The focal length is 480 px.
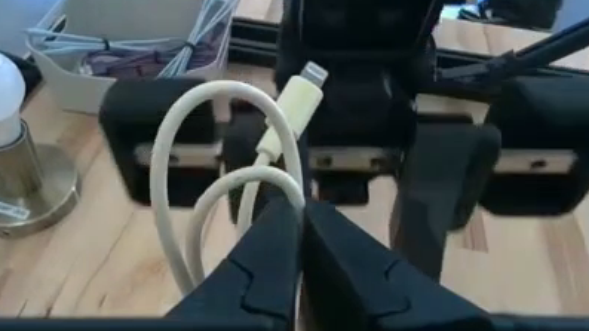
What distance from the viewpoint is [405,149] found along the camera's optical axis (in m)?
0.17

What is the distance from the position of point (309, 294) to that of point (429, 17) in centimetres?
10.4

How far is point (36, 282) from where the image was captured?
0.37 meters

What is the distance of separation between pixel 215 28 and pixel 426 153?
0.42m

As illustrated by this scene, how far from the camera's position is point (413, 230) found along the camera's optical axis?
15.6 cm

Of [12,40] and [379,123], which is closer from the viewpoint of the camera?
[379,123]

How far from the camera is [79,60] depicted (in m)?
0.51

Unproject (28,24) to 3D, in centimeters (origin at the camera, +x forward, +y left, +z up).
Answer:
(206.0, 121.0, 64.1)

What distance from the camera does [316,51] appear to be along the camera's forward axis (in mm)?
175

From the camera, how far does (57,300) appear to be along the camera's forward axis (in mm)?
363

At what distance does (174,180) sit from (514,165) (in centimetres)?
13.5

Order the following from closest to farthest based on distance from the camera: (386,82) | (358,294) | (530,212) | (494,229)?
(358,294) < (386,82) < (530,212) < (494,229)

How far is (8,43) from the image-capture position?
6.374ft

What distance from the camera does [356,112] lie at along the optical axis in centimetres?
17.7

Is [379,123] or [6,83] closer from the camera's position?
[379,123]

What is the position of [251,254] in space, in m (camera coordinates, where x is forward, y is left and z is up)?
(0.077, 0.007, -0.014)

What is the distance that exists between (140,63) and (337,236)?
493 millimetres
